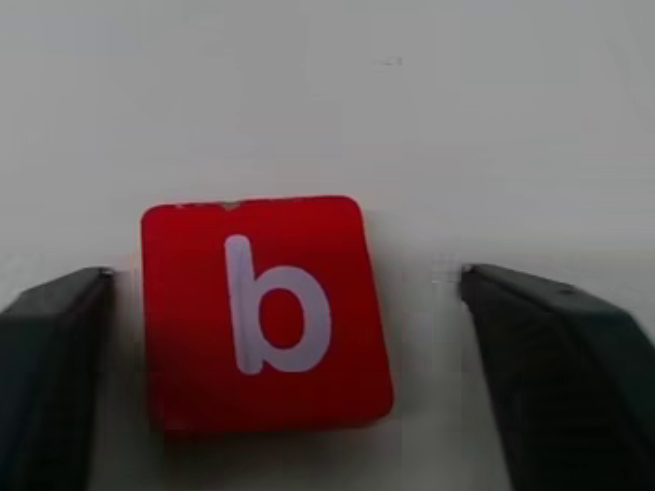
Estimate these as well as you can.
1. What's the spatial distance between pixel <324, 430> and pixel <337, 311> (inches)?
About 0.7 in, straight-line.
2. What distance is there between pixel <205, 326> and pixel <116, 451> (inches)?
approx 0.8 in
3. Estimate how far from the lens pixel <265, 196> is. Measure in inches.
4.4 in or so.
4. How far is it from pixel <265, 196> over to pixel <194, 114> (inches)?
I get 0.7 in.
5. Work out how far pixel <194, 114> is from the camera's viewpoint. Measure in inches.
The camera is 4.5 in from pixel <194, 114>.
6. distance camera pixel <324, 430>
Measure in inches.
About 3.9 in.
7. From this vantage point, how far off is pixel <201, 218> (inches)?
Around 3.8 in.
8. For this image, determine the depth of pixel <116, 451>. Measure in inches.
It's 3.6 in away.
